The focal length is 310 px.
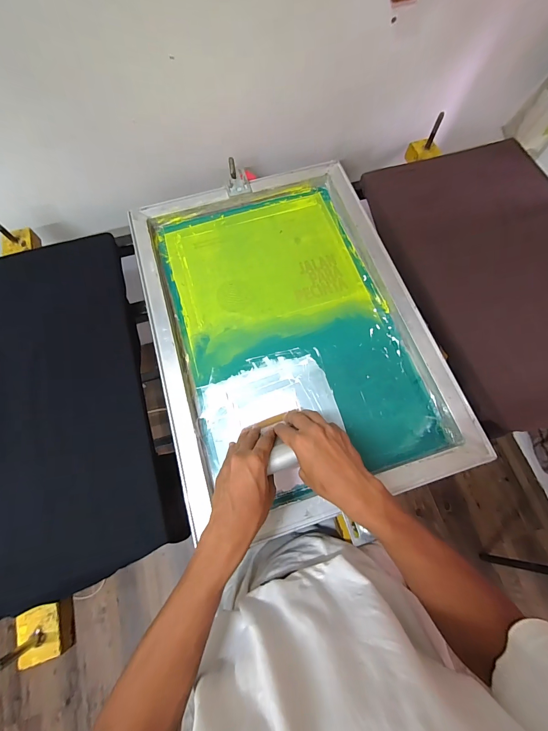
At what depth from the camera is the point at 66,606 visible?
0.467 meters

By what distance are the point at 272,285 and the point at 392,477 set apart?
39.9 centimetres

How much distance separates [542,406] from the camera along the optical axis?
529mm

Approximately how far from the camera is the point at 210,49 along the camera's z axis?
0.623 m

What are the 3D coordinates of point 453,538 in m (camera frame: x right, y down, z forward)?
(0.720, 0.692, 1.245)

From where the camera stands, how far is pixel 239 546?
328 mm

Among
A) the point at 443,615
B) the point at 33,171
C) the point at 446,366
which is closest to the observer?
the point at 443,615

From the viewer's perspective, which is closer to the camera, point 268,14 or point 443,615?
point 443,615

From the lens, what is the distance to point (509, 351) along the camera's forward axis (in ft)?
1.762

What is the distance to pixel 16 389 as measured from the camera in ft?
1.804

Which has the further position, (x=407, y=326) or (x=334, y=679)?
(x=407, y=326)

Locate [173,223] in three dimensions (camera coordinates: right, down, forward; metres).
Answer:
(-0.216, -0.306, 0.671)

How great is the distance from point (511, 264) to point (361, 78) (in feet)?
1.680

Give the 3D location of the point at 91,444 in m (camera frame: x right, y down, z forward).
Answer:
(-0.328, 0.142, 0.558)

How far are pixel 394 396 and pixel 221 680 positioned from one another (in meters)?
0.427

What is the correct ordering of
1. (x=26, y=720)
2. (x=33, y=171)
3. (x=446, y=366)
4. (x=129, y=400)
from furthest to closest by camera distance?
(x=26, y=720) > (x=33, y=171) > (x=129, y=400) > (x=446, y=366)

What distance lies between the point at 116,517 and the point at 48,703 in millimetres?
1177

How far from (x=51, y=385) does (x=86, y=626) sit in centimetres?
112.4

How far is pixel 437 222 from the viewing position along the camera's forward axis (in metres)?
0.623

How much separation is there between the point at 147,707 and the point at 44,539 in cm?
33.0

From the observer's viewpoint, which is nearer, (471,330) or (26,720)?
(471,330)

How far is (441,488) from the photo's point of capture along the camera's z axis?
1294 millimetres

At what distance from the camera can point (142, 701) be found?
0.918ft
